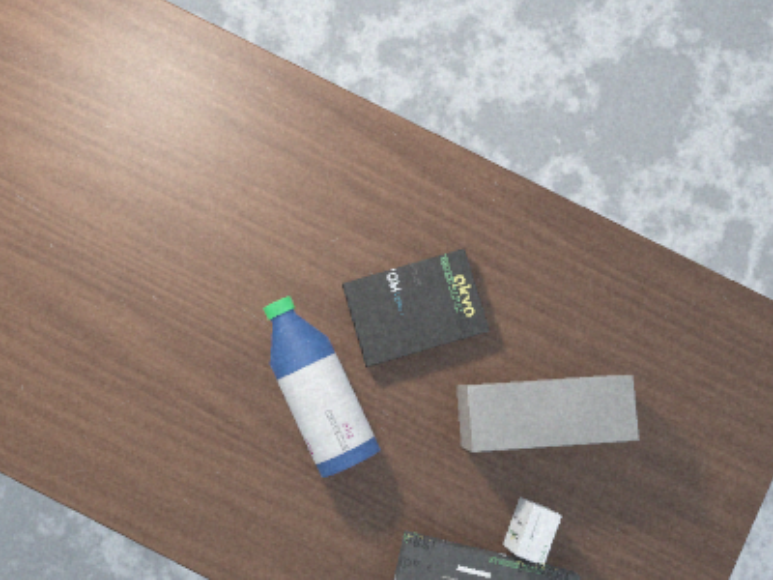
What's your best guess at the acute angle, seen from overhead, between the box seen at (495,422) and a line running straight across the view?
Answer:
4 deg.
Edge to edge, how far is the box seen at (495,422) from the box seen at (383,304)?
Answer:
45 mm.
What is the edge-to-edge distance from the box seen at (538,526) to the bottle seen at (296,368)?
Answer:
154 mm.
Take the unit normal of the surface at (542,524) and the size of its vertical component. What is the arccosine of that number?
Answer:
0 deg.
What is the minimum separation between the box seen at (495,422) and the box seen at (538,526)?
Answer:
54 mm.
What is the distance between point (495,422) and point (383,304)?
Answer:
165 mm.
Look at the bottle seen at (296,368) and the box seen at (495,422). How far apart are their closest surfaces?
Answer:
86 mm.
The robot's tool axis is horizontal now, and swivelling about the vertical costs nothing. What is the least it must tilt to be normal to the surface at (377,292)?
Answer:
90 deg.
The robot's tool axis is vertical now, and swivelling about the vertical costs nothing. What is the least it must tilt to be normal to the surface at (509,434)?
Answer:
0 deg.
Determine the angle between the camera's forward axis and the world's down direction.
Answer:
6 deg.
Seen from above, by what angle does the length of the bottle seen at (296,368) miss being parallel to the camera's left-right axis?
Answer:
65 deg.
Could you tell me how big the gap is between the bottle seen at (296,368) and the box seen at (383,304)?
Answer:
24 mm.
